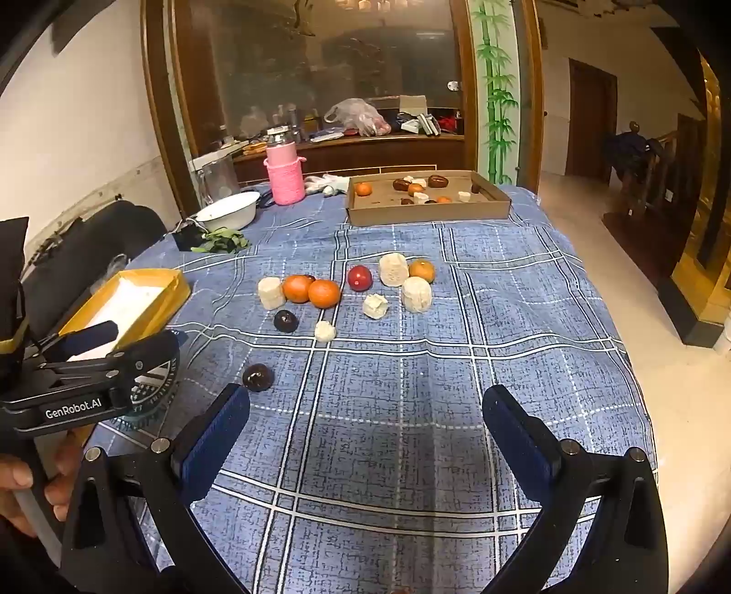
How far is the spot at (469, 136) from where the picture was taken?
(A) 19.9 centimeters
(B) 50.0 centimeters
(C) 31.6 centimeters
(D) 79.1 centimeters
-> (D) 79.1 centimeters
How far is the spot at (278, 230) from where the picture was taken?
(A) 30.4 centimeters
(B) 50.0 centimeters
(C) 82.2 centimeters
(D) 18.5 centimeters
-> (B) 50.0 centimeters
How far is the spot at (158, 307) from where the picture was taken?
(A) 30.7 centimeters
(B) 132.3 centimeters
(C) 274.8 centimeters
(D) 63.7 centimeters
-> (A) 30.7 centimeters
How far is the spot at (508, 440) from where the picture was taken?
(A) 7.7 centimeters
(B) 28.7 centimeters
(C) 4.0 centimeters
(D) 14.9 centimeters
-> (A) 7.7 centimeters
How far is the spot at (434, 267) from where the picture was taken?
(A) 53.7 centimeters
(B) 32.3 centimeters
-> (B) 32.3 centimeters
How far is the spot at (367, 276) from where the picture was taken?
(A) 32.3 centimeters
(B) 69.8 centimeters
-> (A) 32.3 centimeters
